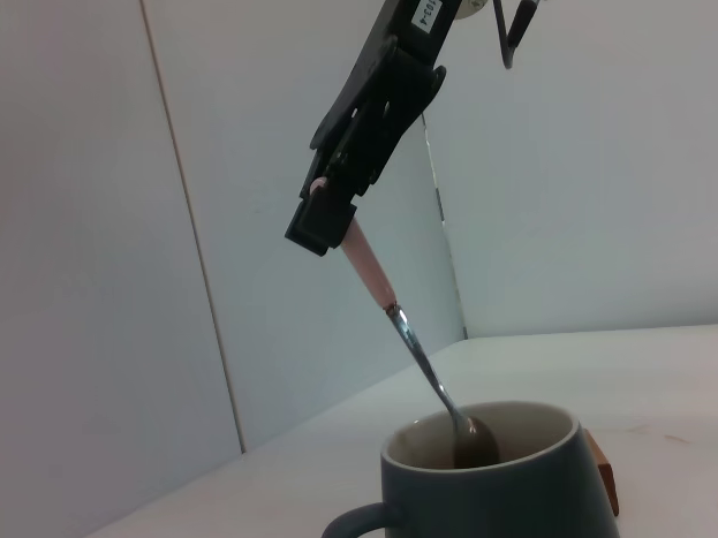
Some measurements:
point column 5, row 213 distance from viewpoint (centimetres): 50.1
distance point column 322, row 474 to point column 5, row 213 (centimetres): 30.1
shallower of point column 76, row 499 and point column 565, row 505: point column 565, row 505
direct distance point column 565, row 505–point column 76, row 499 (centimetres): 39.5
